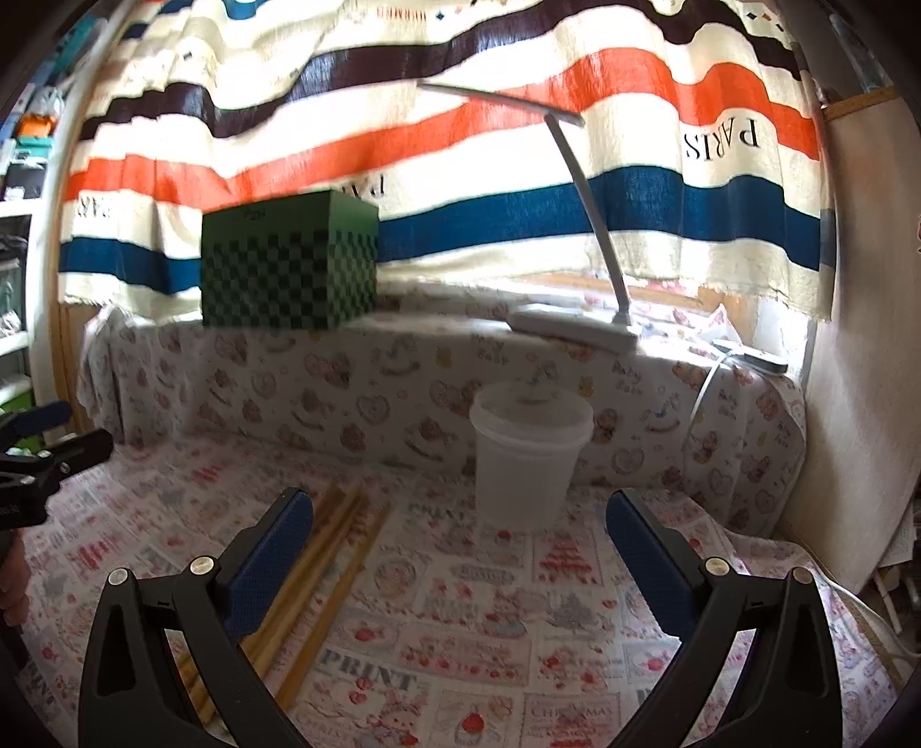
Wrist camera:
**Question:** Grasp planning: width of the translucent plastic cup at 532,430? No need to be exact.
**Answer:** ~8 centimetres

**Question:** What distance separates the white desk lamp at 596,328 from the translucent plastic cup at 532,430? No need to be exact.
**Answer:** ~13 centimetres

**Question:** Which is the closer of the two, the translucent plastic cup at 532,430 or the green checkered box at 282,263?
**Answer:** The translucent plastic cup

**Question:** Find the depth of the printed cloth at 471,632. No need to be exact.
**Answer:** ~18 centimetres

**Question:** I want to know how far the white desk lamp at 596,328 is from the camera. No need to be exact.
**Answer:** ~30 centimetres

